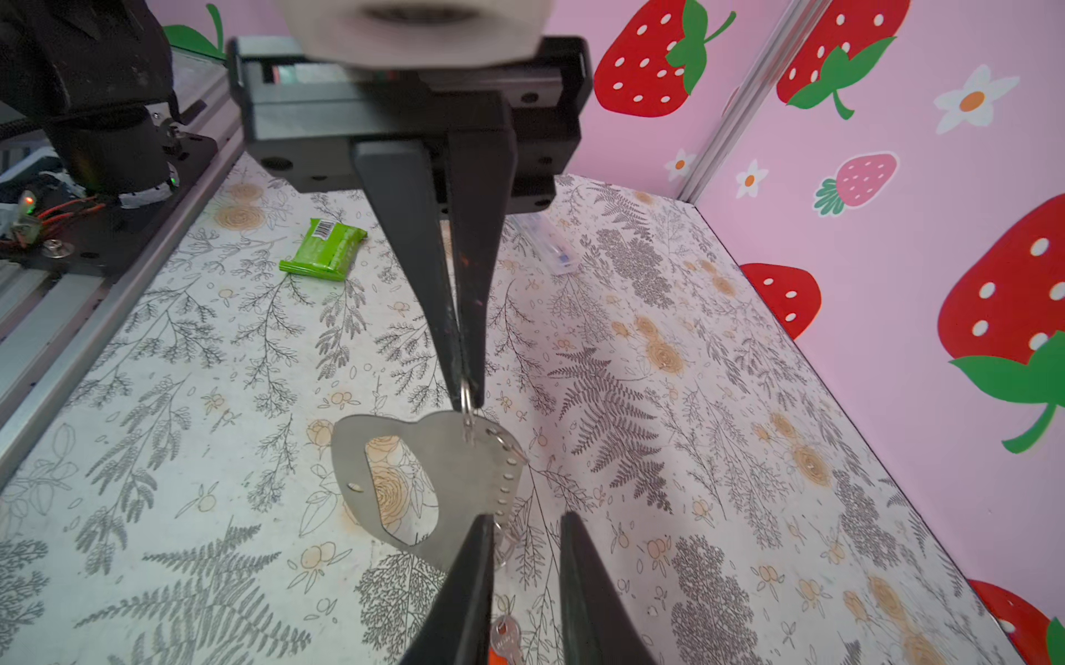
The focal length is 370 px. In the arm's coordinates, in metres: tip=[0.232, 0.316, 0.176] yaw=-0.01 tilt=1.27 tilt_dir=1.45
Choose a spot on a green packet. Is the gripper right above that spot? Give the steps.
Green packet: pixel (327, 250)
Going straight down, the gripper lands at: (422, 638)
Offset right in the picture ≈ -0.138 m
Offset up in the picture ≈ 0.261 m
Picture right, in the arm's axes = (cos(yaw), sin(yaw)) = (cos(-0.01), sin(-0.01)) = (1.000, -0.010)
Picture up, in the arm's axes = (-sin(yaw), cos(yaw)) = (0.010, 1.000)
Move = offset right × picture right + offset up × picture up = -0.138 × (1.000, -0.010) + 0.261 × (0.010, 1.000) = (-0.135, 0.262) m
New position = tip + move = (0.232, 0.316) + (-0.135, 0.262) = (0.097, 0.578) m
Length of the move = √((-0.135)² + 0.262²) = 0.295 m
Lined up (within 0.02 m)? 0.295 ≥ 0.02, so no
